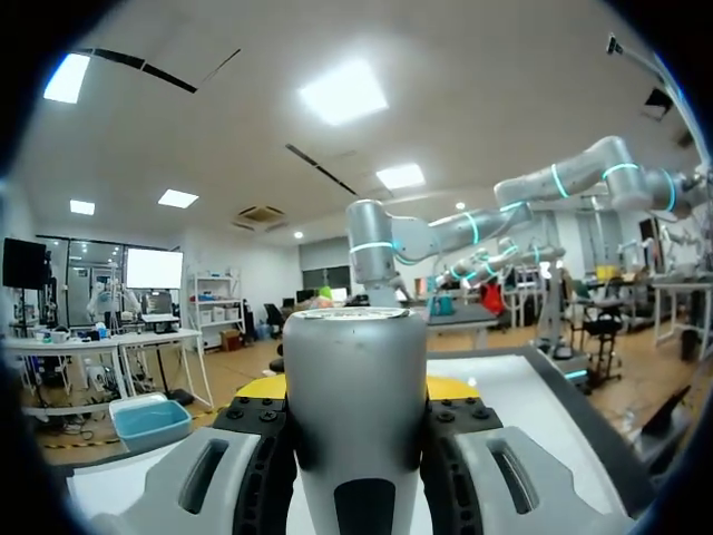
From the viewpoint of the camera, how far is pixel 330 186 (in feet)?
11.238

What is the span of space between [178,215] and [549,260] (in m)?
5.365

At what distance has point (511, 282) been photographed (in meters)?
4.212

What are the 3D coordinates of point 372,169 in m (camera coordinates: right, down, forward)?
(0.146, -1.456, 3.020)

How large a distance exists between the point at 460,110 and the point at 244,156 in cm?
242.7

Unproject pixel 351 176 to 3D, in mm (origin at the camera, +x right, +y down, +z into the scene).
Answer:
(-150, -1414, 3160)

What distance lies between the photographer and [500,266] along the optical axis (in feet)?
4.552

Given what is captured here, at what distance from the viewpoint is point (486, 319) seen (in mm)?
1430

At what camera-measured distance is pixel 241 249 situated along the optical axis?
16.168 ft

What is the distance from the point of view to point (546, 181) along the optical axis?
0.468m

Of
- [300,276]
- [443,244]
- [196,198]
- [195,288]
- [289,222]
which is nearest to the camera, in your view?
[443,244]

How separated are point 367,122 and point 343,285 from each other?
402.8 cm

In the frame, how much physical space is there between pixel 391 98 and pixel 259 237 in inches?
179.34

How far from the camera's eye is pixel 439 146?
246.4 cm

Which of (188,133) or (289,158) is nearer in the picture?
(188,133)

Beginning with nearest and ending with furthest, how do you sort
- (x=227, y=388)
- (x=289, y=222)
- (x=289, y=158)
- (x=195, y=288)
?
(x=227, y=388) < (x=289, y=158) < (x=195, y=288) < (x=289, y=222)

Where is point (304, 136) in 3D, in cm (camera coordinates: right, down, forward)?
(-60.6, -147.3, 213.4)

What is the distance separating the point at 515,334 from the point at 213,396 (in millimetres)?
4321

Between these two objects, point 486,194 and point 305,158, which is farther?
point 486,194

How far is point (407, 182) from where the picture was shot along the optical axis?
3427 mm

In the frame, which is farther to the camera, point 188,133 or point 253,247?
point 253,247

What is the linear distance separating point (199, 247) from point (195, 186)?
6.265 ft

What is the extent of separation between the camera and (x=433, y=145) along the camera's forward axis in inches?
96.09
